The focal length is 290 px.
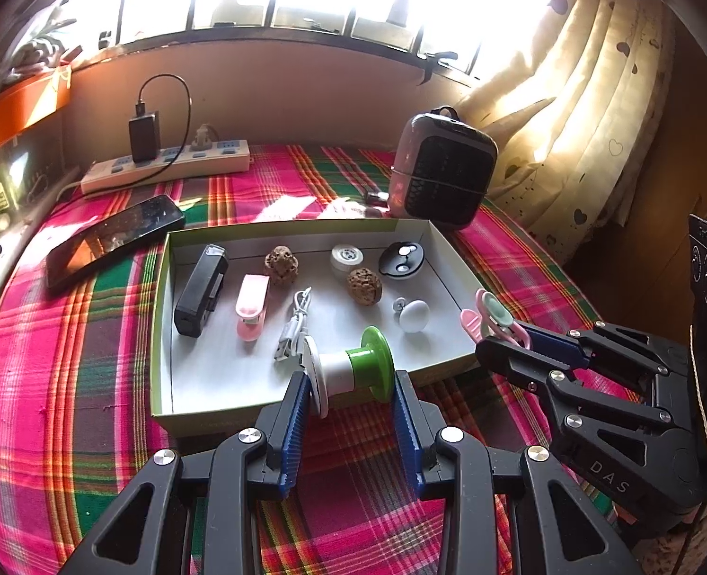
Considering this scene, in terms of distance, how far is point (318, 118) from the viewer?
18.43 inches

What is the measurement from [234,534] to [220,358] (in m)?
0.14

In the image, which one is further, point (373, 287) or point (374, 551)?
point (373, 287)

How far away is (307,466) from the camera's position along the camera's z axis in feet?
0.45

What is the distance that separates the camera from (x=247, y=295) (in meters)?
0.18

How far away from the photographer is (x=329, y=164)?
0.43 m

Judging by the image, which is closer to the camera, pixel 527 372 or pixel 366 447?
pixel 527 372

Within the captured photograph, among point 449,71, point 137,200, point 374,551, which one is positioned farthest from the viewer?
point 449,71

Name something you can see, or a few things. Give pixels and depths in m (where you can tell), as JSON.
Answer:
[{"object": "shallow box", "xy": [160, 324], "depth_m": 0.145}, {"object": "phone", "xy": [112, 239], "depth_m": 0.203}, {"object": "white cable", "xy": [293, 324]}, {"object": "white ball", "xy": [413, 314], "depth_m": 0.206}, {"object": "black fob", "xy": [402, 259], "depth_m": 0.254}]

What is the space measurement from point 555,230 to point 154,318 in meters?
0.98

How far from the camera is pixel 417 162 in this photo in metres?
0.28

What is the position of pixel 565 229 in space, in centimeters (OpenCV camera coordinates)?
(65.7, -19.0, 71.8)

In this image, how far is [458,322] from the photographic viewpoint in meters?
0.24

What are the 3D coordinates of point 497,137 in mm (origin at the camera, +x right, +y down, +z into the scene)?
(280, -297, 466)

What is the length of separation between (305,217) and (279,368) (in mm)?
175

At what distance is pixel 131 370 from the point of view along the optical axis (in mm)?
144

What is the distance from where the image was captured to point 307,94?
0.43 meters
